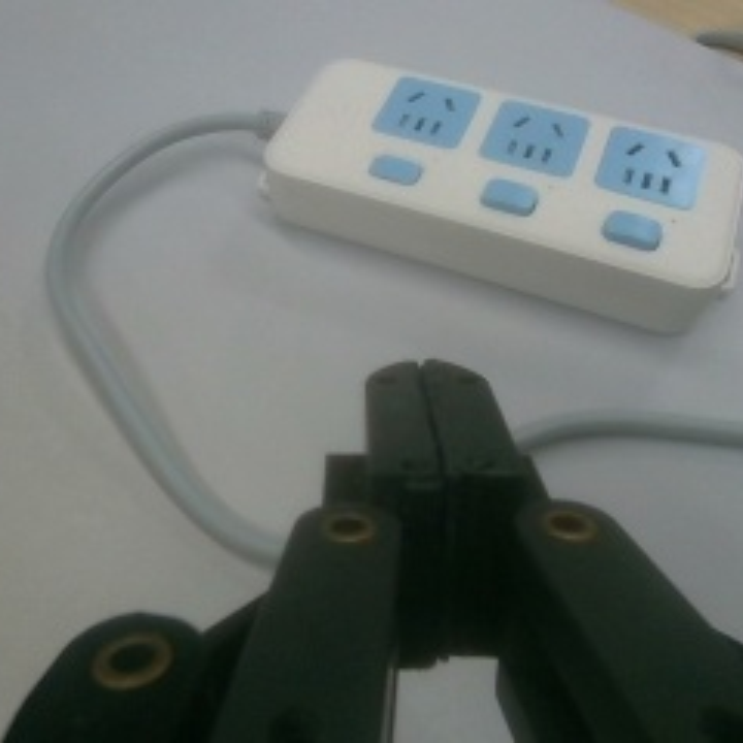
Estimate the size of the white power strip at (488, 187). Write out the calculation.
True span ~ 16.5 cm
Edges: (277, 135), (734, 249)
Span in pixels = sqrt((734 - 277)**2 + (249 - 135)**2) = 471 px
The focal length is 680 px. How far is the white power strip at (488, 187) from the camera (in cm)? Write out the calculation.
Depth = focal length * true span / span in pixels = 680 * 16.5 / 471 = 23.8 cm
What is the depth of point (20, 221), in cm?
27.6
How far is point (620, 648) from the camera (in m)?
0.06
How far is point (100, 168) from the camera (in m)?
0.29
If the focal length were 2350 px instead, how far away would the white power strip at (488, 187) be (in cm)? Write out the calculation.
Depth = focal length * true span / span in pixels = 2350 * 16.5 / 471 = 82.3 cm
